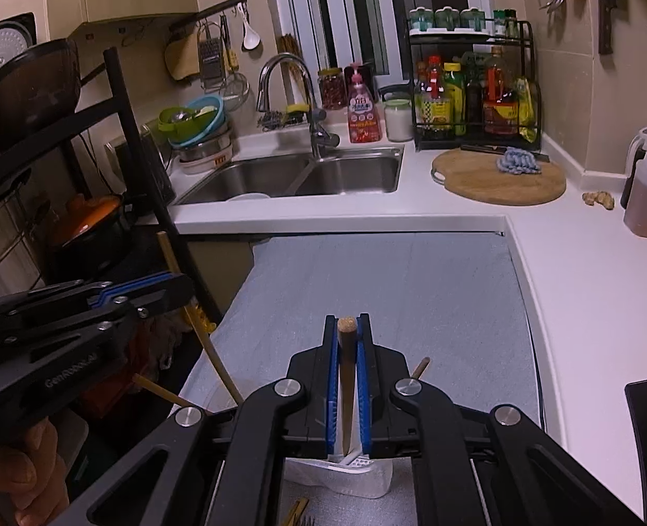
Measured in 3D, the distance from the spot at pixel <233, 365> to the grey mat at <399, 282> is 301 millimetres.
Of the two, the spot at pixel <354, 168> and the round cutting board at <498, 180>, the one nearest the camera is the round cutting board at <498, 180>.
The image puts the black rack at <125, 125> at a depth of 603 millimetres.
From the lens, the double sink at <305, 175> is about 949 millimetres away.
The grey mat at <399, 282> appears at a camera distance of 529 millimetres.
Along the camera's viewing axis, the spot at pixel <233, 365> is 458 millimetres out.
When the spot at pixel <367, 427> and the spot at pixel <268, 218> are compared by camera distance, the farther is the spot at pixel <268, 218>.
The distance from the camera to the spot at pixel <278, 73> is 1028 millimetres.
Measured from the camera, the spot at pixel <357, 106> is 970 millimetres away.
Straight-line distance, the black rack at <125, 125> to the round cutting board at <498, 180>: 878 millimetres.
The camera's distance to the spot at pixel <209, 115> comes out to 1002 millimetres.
